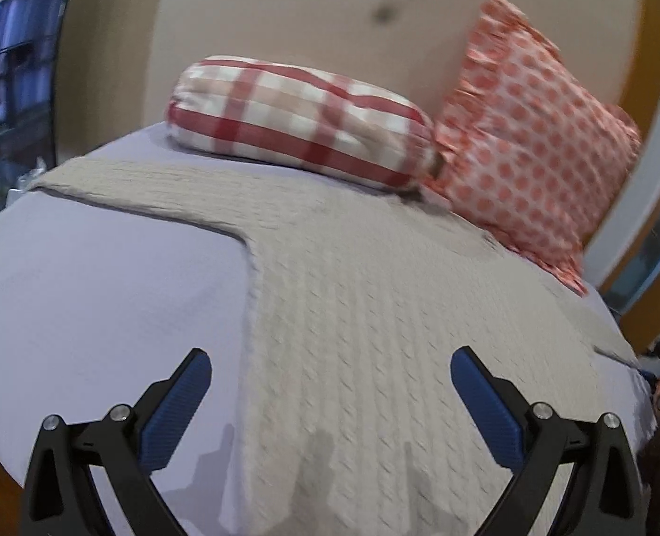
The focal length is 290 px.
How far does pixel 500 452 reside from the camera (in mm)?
59

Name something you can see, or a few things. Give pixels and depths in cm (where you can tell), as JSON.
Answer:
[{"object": "red-checked pillow", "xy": [295, 115], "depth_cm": 34.6}, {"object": "lilac sheet", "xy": [97, 293], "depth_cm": 16.4}, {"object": "pink dotted cushion", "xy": [535, 142], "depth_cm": 35.0}, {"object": "beige cable-knit sweater", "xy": [357, 322]}]

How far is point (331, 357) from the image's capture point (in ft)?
0.618

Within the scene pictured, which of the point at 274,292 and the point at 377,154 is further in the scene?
the point at 377,154

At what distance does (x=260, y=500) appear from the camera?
10.2 centimetres

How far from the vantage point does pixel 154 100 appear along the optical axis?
481 mm

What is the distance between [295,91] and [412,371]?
0.370m

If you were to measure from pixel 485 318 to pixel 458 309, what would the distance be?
3.7 centimetres

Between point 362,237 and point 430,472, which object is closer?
point 430,472

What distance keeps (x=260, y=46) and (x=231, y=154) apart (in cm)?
24.7

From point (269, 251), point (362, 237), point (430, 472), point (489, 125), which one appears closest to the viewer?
point (430, 472)

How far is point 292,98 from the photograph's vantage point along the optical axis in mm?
344

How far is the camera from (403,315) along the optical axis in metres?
0.242

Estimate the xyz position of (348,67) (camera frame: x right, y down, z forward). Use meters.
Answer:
(0.031, -0.355, 0.421)

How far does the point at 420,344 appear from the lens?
0.727 ft

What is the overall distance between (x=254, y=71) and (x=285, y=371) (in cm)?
39.3

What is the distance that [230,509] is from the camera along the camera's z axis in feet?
0.334

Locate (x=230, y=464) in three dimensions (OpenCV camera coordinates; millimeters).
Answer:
(-53, 105, 122)
